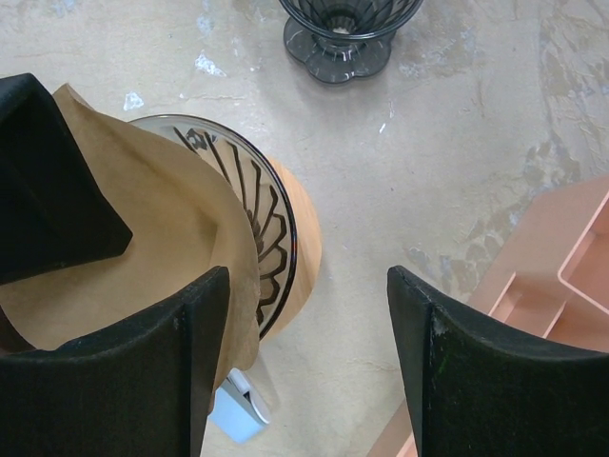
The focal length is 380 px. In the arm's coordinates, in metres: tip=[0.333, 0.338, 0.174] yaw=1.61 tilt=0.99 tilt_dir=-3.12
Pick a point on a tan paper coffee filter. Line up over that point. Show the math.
Tan paper coffee filter: pixel (185, 216)
Going straight down, the gripper lands at: (305, 272)
Offset right in the picture ~ -0.050 m
Offset up in the picture ~ 0.023 m
Picture right, in the arm's axes = (cos(yaw), sin(yaw)) = (cos(1.61), sin(1.61)) = (-0.039, 0.999)
Picture up, in the arm's axes = (-sin(yaw), cos(yaw)) = (-0.999, -0.039)
Move = offset right * picture right + offset up * picture up = -0.050 * (-0.039, 0.999) + 0.023 * (-0.999, -0.039) = (-0.021, -0.051) m
Target = tip + move = (0.333, 0.338) + (-0.021, -0.051) = (0.312, 0.287) m
Distance to move = sqrt((-0.021)**2 + (-0.051)**2) = 0.055 m
Lined up before the move (within 0.02 m)? 0.055 >= 0.02, so no
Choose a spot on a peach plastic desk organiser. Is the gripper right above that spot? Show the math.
Peach plastic desk organiser: pixel (544, 286)
Going straight down, the gripper lands at: (305, 272)
Offset right in the picture ~ 0.159 m
Offset up in the picture ~ -0.010 m
Picture right, in the arm's axes = (cos(yaw), sin(yaw)) = (cos(1.61), sin(1.61)) = (-0.039, 0.999)
Picture up, in the arm's axes = (-sin(yaw), cos(yaw)) = (-0.999, -0.039)
Move = offset right * picture right + offset up * picture up = 0.159 * (-0.039, 0.999) + (-0.010) * (-0.999, -0.039) = (0.004, 0.159) m
Target = tip + move = (0.333, 0.338) + (0.004, 0.159) = (0.337, 0.497) m
Distance to move = sqrt(0.004**2 + 0.159**2) = 0.159 m
Lined up (within 0.02 m)? 0.159 >= 0.02, so no
